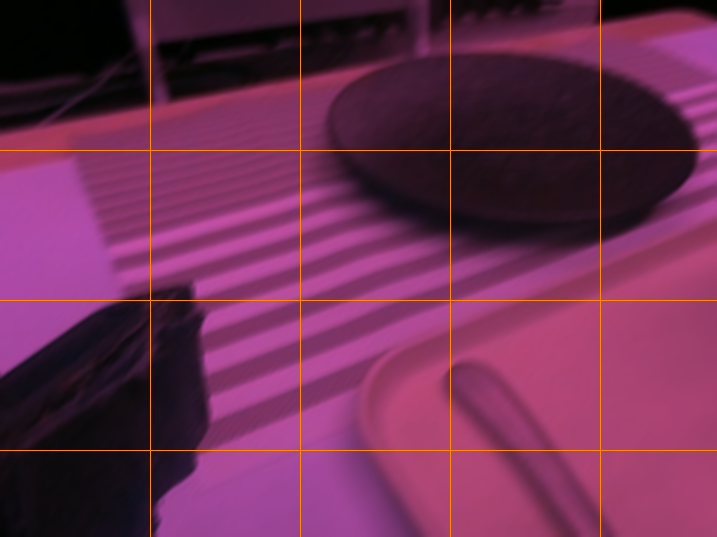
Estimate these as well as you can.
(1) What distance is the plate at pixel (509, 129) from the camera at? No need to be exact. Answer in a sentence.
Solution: Relative to the camera, the plate at pixel (509, 129) sits at a depth of 37 cm.
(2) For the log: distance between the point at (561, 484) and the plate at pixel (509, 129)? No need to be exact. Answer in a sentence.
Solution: The segment joining the point at (561, 484) and the plate at pixel (509, 129) has a length of 24 cm.
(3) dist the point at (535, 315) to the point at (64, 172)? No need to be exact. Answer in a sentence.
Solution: The straight-line distance between the point at (535, 315) and the point at (64, 172) is 27 cm.
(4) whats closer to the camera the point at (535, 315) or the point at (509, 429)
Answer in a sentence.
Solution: Checking the point at (535, 315) against the point at (509, 429), the one with less depth is the point at (509, 429).
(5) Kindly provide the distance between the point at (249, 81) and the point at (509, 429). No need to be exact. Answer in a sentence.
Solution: The vector from the point at (249, 81) to the point at (509, 429) has a length of 201 cm.
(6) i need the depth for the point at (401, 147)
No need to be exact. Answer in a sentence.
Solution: The camera sees the point at (401, 147) at a depth of 35 cm.
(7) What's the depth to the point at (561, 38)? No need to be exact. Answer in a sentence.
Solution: From the look of it, the point at (561, 38) is 58 cm from the camera.
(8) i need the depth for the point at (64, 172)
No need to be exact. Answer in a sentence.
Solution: Seen from the camera, the point at (64, 172) lies at a depth of 37 cm.
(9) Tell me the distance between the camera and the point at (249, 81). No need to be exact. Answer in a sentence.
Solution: The z-distance from the camera to the point at (249, 81) is 207 cm.
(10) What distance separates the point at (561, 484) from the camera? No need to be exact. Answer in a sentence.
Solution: In this image, the depth of the point at (561, 484) is roughly 19 cm.
